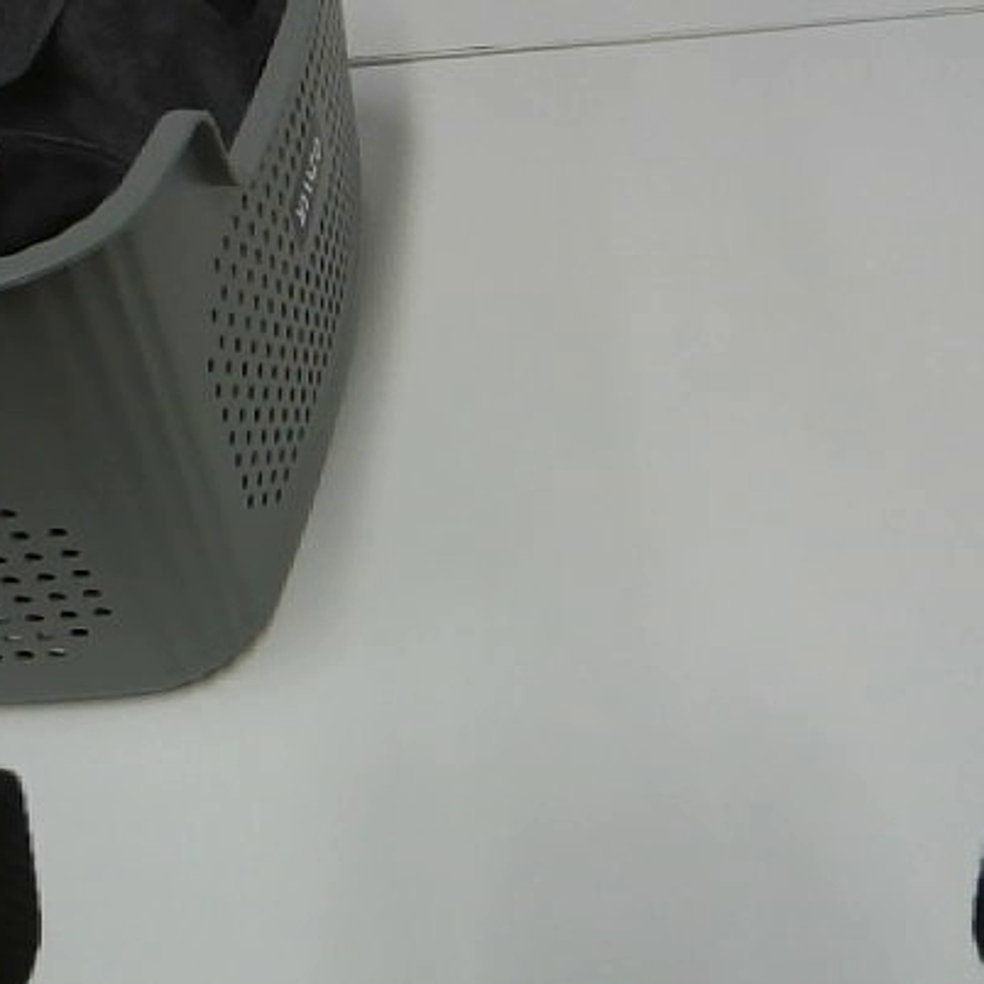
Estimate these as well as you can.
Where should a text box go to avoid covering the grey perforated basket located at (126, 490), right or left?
right

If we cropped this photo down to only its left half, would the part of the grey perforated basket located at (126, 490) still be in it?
yes

